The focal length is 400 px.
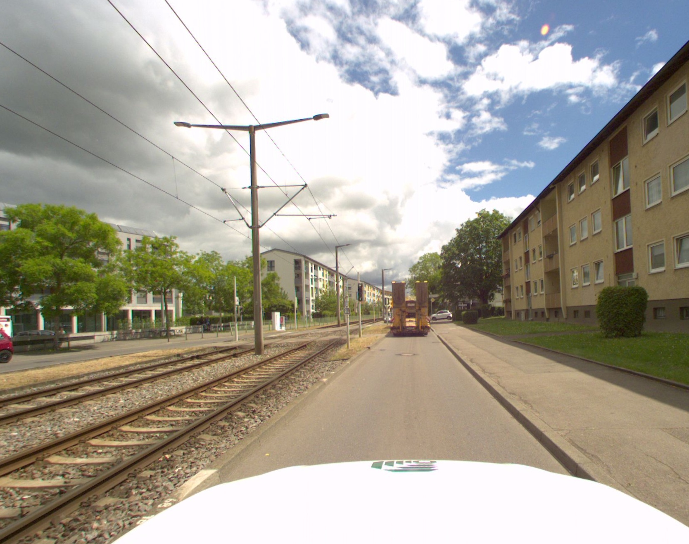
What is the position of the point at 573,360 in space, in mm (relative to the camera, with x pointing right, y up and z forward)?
(5869, -2216, 9370)

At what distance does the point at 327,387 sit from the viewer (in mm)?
8187

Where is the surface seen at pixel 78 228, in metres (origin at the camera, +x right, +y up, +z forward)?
(-14.30, 2.23, 24.56)

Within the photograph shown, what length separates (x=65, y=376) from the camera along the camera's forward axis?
489 inches

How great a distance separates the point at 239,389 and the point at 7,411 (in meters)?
4.33

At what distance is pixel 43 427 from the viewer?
22.9 feet

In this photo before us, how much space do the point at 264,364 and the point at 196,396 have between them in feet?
16.6

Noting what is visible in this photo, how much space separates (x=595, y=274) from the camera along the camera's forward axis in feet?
68.7

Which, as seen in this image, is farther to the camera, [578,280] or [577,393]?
[578,280]

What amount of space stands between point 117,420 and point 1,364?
15.9 m

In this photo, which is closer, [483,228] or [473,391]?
[473,391]

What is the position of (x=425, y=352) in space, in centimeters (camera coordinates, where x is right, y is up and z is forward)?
(314, -304, 1475)

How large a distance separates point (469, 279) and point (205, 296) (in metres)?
28.5

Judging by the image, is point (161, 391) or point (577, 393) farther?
point (161, 391)

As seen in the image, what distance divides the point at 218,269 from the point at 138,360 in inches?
952

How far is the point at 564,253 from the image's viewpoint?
2557 centimetres

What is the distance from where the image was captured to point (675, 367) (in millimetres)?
7121

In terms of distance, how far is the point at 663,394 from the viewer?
5.39 metres

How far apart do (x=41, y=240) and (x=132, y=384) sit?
1574 cm

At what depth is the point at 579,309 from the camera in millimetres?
23217

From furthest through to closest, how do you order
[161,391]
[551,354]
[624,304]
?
[624,304], [551,354], [161,391]

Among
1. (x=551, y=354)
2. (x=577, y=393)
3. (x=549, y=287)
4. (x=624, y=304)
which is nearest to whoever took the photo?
(x=577, y=393)

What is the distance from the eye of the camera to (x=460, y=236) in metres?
49.7
